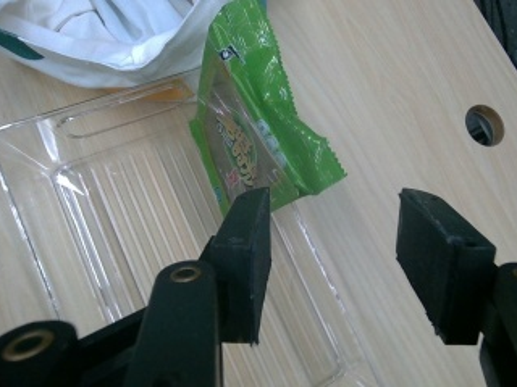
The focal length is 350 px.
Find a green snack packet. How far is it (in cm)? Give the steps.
Position in the image: (264, 150)
Edges: (207, 39), (288, 202)
Apparent size = sqrt((288 - 207)^2 + (202 - 39)^2) = 182 px
Real size: about 10.3 cm
Depth = focal length * real size / apparent size = 350 * 10.3 / 182 = 19.8 cm
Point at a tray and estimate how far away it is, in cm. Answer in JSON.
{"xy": [104, 181], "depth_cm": 28.9}
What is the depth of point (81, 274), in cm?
27.0
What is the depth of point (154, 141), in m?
0.30
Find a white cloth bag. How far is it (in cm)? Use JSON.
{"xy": [104, 44], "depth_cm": 27.2}
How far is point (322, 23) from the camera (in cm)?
37.0
